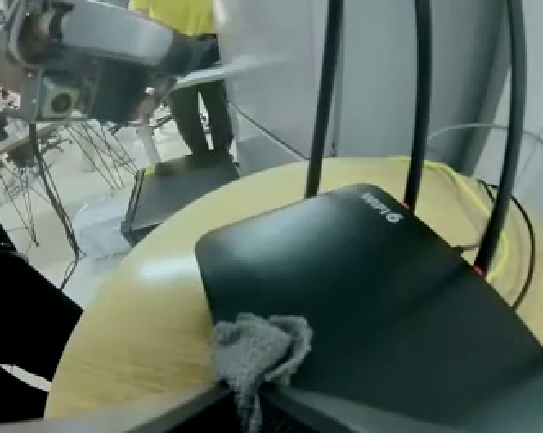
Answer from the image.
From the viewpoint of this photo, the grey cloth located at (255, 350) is 9.8 centimetres away.
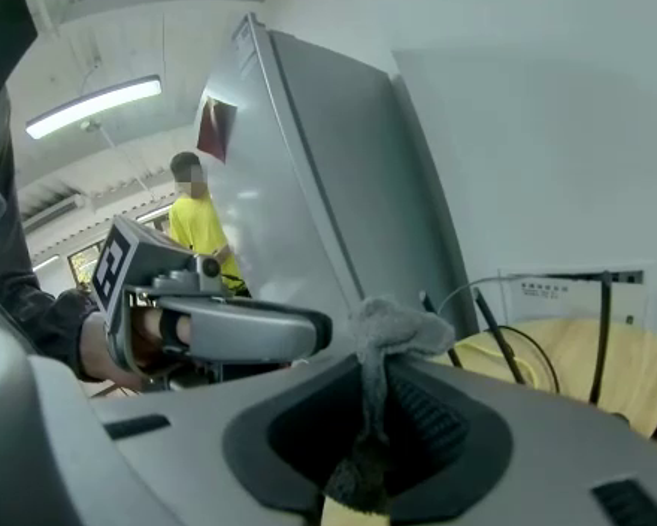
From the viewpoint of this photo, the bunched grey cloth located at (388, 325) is 10.3 centimetres away.
